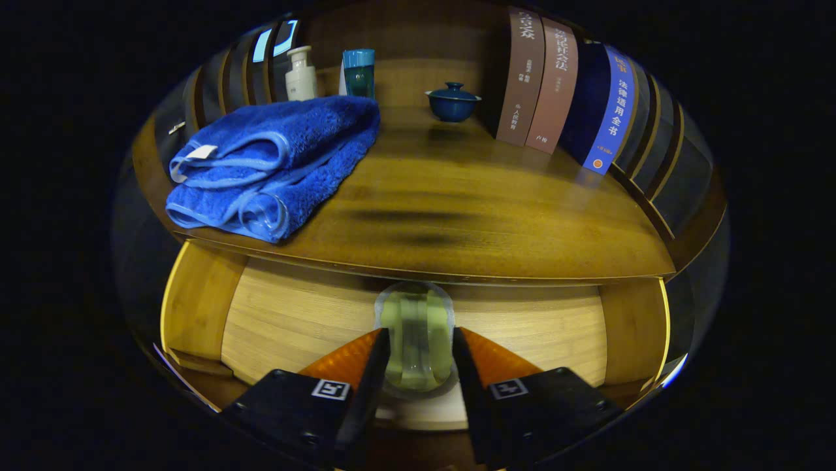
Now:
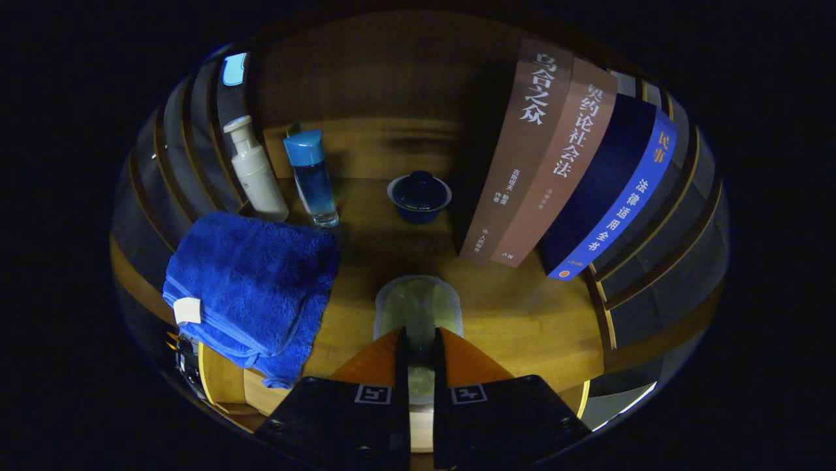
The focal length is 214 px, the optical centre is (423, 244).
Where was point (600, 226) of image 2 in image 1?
[609, 110]
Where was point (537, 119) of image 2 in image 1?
[531, 36]
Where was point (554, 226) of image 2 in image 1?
[573, 130]
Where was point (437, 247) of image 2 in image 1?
[474, 136]
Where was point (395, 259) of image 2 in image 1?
[436, 138]
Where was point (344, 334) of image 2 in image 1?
[382, 181]
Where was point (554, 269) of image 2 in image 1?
[586, 158]
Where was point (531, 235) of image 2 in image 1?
[556, 117]
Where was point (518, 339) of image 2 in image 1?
[577, 202]
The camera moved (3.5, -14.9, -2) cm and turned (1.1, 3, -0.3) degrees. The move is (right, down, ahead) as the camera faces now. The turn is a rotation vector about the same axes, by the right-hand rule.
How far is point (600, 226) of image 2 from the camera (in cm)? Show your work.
In image 1: (609, 110)
Lens distortion: too large to triangulate
Depth by eye ~ 14.9 cm
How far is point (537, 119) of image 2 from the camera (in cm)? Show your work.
In image 1: (531, 36)
Lens distortion: too large to triangulate
Depth by eye ~ 9.9 cm
